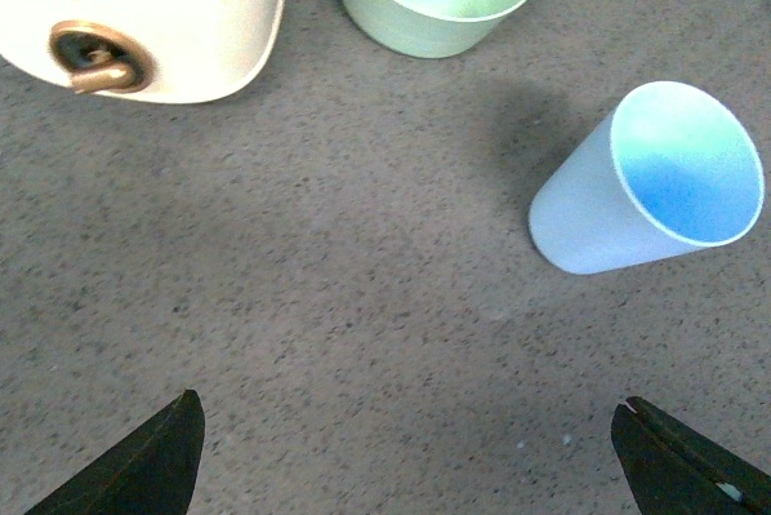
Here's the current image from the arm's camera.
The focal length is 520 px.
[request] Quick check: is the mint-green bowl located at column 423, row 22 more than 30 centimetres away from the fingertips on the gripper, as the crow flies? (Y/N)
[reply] N
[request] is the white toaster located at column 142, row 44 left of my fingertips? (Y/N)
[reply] Y
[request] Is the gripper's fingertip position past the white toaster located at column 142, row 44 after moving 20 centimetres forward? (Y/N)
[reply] Y
